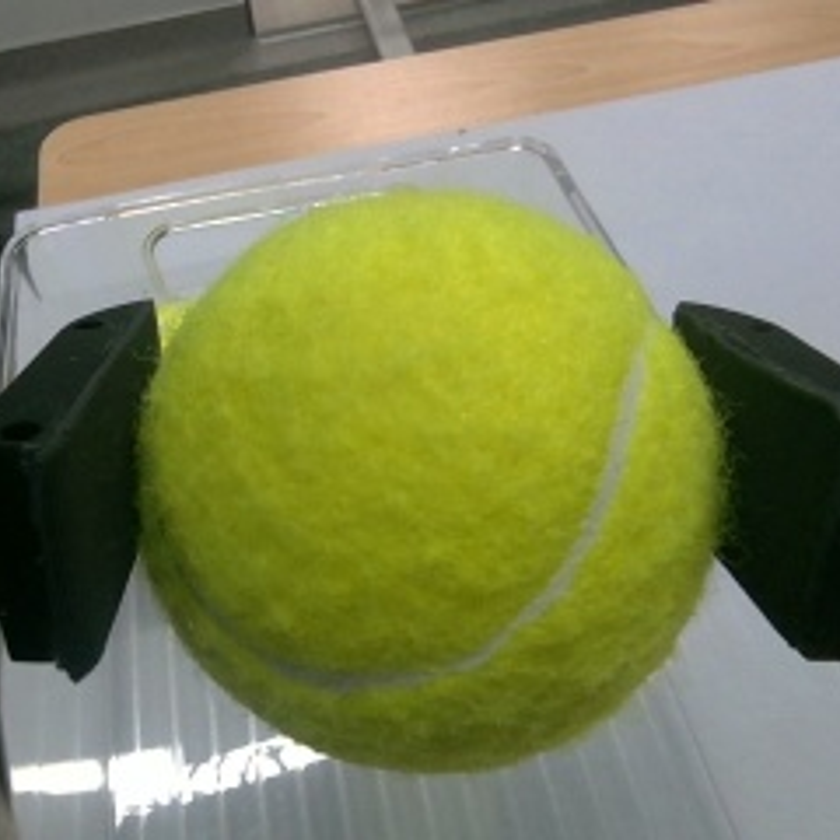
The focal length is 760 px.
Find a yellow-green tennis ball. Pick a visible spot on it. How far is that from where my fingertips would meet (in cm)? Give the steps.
Where the fingertips would meet: pixel (397, 387), depth ≈ 10.8 cm
Yellow-green tennis ball: pixel (432, 428), depth ≈ 7.5 cm
Forward = object depth - fingertip depth = 7.5 - 10.8 = -3.3 cm
Right of the fingertips ≈ 0.2 cm
Down from the fingertips ≈ 0.5 cm
Total distance = sqrt(forward^2 + right^2 + down^2) = sqrt((-3.3)^2 + 0.2^2 + 0.5^2) = 3.3 cm
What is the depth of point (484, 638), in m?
0.076
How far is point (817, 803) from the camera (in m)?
0.185
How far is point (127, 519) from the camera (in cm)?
9.4
